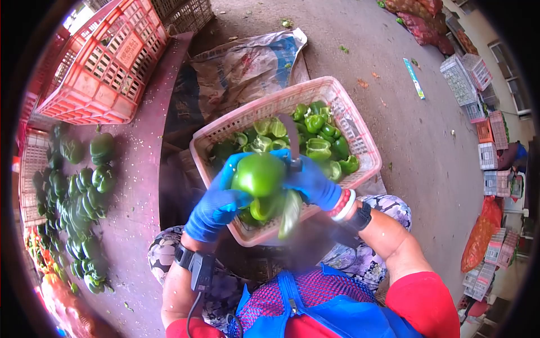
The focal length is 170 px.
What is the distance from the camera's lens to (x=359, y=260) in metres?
0.344

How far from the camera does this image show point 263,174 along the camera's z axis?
0.749 ft

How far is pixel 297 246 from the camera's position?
2.467 ft

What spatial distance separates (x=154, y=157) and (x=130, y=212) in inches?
6.78

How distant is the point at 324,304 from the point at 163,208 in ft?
2.315

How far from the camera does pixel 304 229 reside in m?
0.739

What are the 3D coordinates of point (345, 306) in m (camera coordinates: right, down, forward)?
(0.093, 0.168, 0.172)

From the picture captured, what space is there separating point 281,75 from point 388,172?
0.763 metres

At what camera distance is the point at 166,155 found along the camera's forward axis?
1.921ft

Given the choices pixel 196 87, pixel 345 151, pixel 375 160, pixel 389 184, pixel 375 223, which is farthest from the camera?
pixel 389 184

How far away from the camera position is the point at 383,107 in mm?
817

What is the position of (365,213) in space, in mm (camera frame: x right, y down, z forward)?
(167, 62, 290)

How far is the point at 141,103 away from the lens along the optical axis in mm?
351

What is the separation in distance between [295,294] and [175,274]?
0.676 feet

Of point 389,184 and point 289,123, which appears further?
point 389,184

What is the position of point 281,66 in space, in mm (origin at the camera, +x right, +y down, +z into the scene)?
(32, -580, 742)

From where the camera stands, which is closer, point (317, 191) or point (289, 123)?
point (289, 123)

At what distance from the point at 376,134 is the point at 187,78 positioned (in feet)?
3.363

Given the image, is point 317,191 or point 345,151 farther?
point 345,151

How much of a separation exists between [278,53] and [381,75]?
2.248ft

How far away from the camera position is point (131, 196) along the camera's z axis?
1.147ft

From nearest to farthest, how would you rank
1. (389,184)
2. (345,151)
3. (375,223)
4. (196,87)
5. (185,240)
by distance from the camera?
(185,240) < (375,223) < (345,151) < (196,87) < (389,184)

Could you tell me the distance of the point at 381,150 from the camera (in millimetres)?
813
